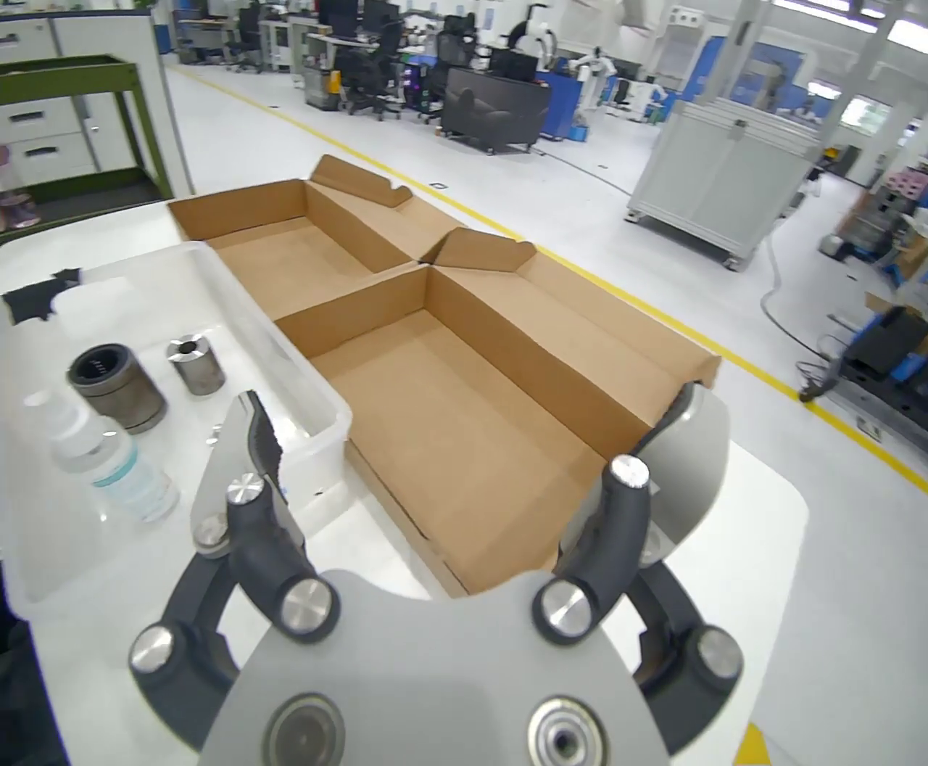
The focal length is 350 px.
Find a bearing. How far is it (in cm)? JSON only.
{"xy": [117, 388], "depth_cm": 28.1}
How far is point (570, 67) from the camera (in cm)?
449.4
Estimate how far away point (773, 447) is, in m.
1.246
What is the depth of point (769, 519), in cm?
34.5
